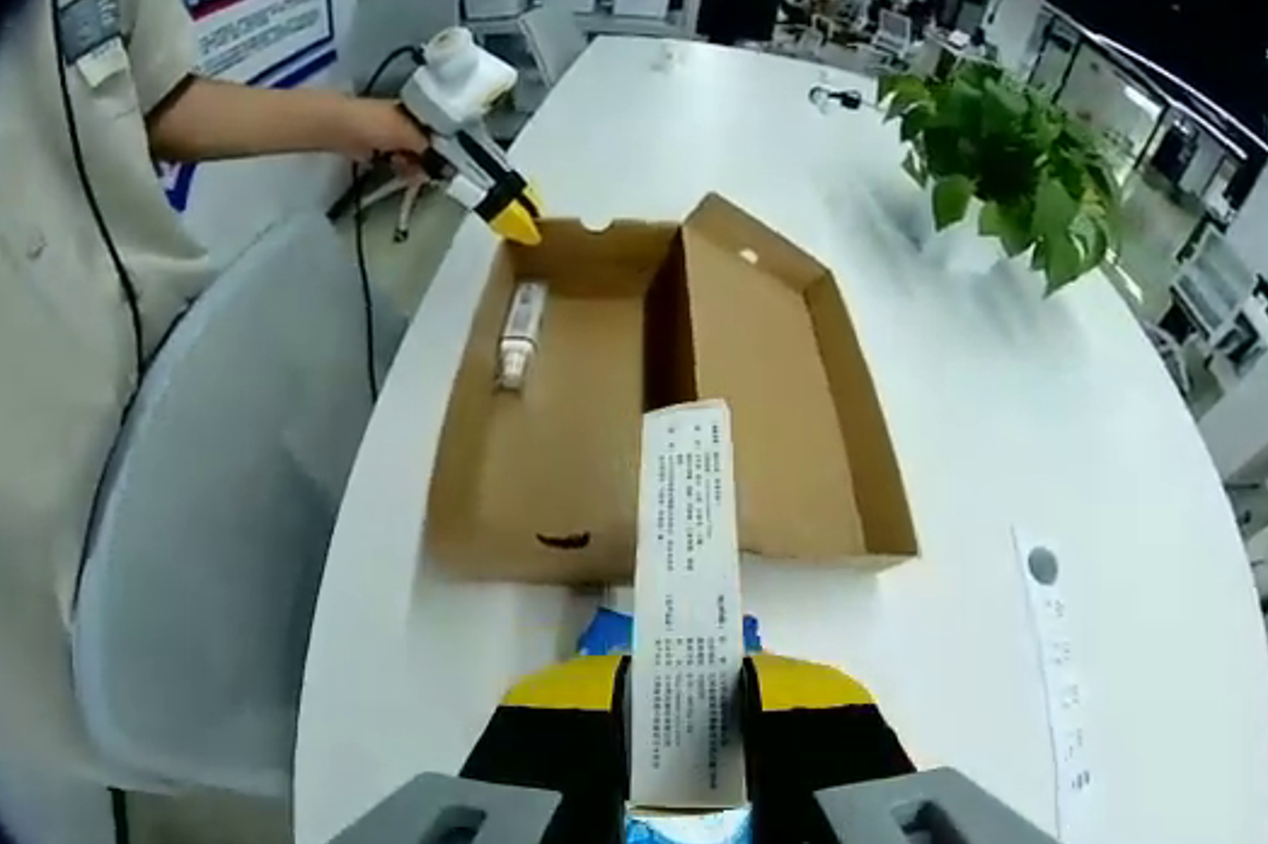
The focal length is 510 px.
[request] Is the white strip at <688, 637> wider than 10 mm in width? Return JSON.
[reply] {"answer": true}
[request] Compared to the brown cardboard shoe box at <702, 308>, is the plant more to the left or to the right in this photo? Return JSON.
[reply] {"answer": "right"}
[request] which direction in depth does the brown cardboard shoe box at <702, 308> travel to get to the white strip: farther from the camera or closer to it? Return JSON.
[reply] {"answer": "closer"}
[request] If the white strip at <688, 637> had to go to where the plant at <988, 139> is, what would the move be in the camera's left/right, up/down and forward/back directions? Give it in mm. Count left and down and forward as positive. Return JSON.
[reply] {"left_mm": -339, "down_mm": -382, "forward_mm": 315}
